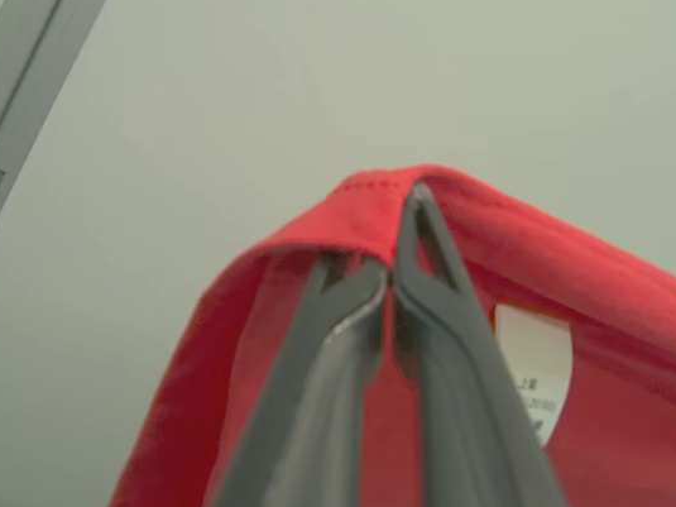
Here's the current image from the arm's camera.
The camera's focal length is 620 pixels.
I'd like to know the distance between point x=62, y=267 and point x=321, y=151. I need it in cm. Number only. 23
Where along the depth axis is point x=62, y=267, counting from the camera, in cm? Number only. 50
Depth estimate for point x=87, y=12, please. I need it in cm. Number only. 39
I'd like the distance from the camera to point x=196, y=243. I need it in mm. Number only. 515
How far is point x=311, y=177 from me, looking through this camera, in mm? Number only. 505
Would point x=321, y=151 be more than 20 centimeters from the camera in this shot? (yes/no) yes
